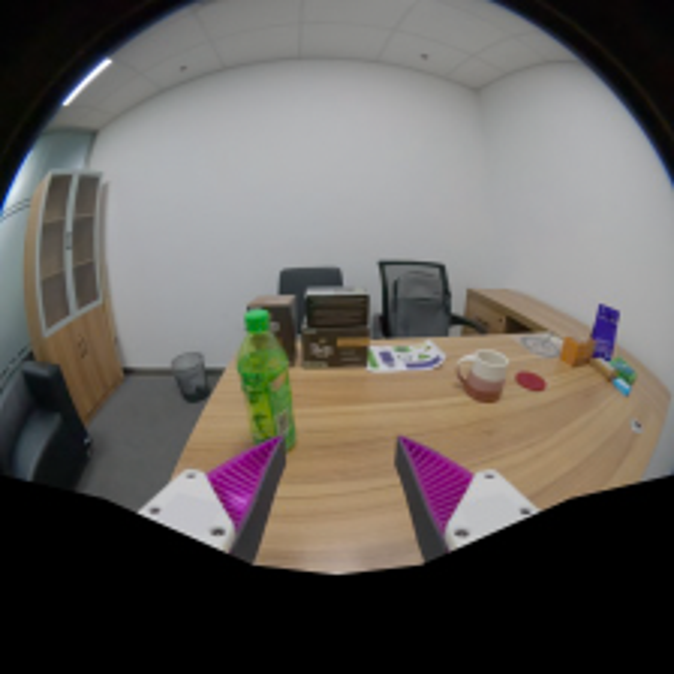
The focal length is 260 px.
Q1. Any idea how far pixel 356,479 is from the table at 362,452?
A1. It's about 2.0 inches.

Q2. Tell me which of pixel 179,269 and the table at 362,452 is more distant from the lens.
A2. Pixel 179,269 is more distant.

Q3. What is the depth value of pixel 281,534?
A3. About 8.7 inches from the camera.

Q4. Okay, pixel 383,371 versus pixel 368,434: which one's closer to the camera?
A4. It looks like pixel 368,434 is nearer.

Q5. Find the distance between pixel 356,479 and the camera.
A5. It's about 11.9 inches away.

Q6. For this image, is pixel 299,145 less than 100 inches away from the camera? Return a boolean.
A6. True

